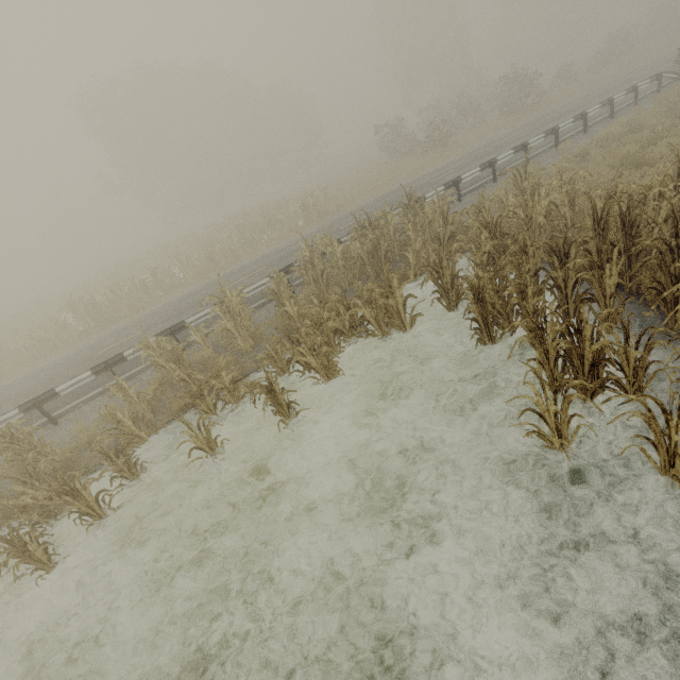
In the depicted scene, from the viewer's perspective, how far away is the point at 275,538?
538cm

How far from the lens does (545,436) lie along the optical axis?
4.42 m

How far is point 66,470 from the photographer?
7793 mm

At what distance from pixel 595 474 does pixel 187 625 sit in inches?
229

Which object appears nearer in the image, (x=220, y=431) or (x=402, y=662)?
(x=402, y=662)

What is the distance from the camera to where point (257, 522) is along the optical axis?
5.74 m

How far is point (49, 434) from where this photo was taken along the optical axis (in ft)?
31.4

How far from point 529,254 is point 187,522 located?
812 cm

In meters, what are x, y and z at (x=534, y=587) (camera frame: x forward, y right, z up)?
(3.62, 2.07, -2.63)

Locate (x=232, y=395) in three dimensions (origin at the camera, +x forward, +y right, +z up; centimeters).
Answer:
(762, -242, -125)

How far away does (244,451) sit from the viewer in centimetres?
733

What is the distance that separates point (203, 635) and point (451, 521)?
12.0 feet

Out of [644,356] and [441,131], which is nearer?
[644,356]

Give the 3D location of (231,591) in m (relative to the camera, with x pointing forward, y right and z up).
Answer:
(4.93, -1.58, -3.65)

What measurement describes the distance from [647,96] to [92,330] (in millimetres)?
31681

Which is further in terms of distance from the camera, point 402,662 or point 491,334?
point 491,334

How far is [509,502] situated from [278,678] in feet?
11.3

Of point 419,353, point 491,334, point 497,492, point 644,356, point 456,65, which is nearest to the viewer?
point 644,356

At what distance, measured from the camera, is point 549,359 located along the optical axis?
15.9 feet

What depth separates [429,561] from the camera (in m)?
4.25

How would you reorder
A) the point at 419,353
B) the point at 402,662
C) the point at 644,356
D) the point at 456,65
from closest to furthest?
the point at 402,662
the point at 644,356
the point at 419,353
the point at 456,65

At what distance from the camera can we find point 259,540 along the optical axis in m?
5.45
